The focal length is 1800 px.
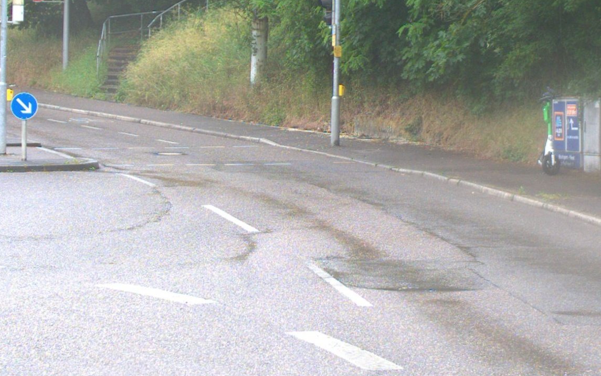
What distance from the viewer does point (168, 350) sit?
425 inches

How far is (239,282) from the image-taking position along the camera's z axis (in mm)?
14402

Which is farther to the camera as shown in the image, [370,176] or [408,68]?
[408,68]

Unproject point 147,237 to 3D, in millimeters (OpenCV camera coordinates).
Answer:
(-1523, 488, 17968)

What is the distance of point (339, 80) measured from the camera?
38.6m

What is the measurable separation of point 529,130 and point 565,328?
18.6 m

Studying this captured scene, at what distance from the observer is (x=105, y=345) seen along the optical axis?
11.0 meters

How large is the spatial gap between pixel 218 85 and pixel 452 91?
9.86m

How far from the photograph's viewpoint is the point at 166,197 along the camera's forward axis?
22778 mm

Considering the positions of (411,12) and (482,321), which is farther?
(411,12)

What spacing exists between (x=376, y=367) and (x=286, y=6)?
30.2 m

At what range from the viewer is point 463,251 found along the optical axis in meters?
17.0

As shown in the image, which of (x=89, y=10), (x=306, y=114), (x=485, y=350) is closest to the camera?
(x=485, y=350)

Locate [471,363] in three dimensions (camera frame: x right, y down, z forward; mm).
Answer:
(1000, 1019, 10571)

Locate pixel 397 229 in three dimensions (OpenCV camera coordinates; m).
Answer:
(1.04, 0.44, 19.25)

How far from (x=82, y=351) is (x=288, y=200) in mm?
12108

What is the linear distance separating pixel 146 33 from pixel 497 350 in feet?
144

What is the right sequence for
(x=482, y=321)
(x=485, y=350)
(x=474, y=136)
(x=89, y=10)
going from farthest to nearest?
(x=89, y=10) → (x=474, y=136) → (x=482, y=321) → (x=485, y=350)

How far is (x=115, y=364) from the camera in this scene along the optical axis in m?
10.4

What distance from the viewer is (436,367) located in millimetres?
10267

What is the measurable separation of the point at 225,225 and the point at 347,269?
13.6 feet

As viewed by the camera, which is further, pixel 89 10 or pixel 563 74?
pixel 89 10

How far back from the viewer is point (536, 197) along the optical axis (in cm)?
2275
